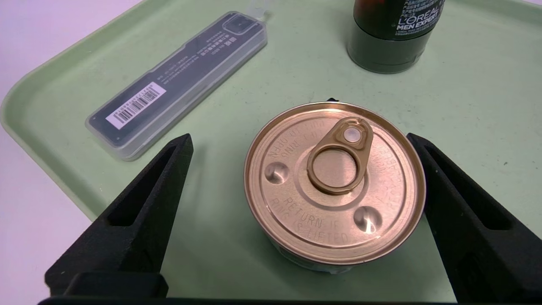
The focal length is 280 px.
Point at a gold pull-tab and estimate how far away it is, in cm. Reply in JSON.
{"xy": [349, 137], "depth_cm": 11.0}
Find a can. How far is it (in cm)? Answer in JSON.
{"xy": [335, 179], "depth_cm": 10.2}
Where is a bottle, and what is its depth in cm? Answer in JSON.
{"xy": [396, 22], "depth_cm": 14.1}
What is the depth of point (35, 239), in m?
0.138
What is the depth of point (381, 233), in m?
0.092
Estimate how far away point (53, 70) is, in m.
0.186
